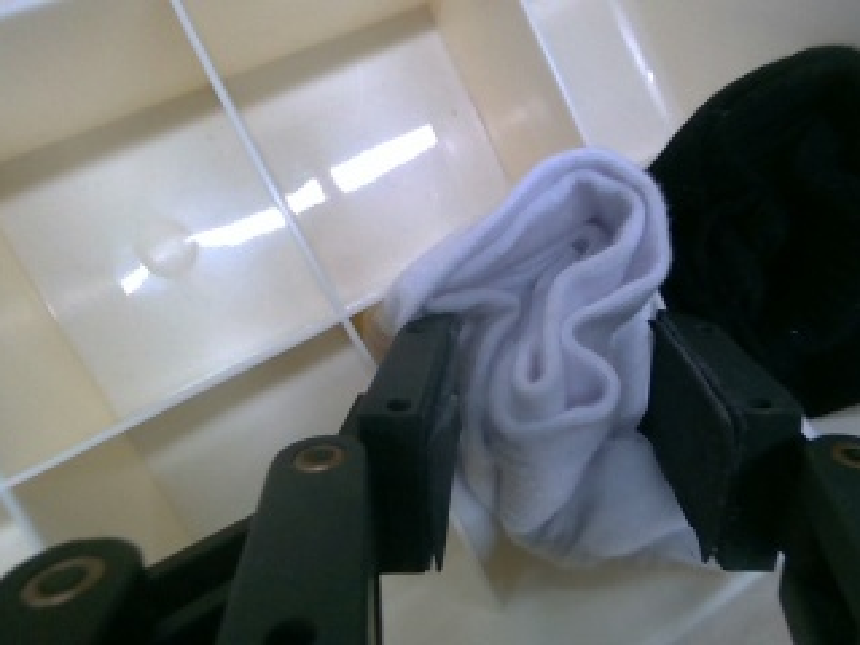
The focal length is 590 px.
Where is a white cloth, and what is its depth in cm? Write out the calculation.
Location: (581, 221)
Edge pixels: (516, 186), (550, 558)
Size in the image = sqrt((550 - 516)^2 + (558 - 186)^2) = 374 px
Physical size ≈ 6.6 cm
Depth = focal length * physical size / size in the image = 590 * 6.6 / 374 = 10.4 cm
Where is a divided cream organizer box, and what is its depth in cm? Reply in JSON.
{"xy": [208, 157], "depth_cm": 13.7}
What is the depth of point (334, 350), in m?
0.147
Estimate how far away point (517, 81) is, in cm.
15.5
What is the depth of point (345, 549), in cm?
5.5
